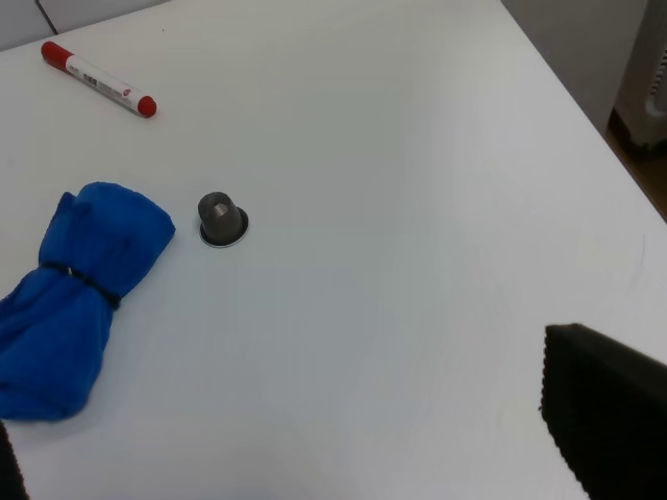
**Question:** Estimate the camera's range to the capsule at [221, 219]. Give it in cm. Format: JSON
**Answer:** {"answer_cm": 47.2}

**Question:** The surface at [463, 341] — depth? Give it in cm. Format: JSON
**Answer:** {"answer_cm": 41.7}

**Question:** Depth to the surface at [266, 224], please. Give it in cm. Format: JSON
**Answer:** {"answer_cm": 49.1}

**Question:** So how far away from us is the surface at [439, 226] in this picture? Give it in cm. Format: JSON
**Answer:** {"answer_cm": 47.6}

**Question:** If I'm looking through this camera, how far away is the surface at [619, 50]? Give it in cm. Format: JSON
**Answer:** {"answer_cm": 109.2}

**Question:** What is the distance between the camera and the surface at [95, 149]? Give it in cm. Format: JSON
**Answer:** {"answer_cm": 55.5}

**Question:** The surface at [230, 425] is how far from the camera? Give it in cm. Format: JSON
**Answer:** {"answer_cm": 39.4}

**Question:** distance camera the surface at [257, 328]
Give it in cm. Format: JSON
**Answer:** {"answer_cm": 43.4}

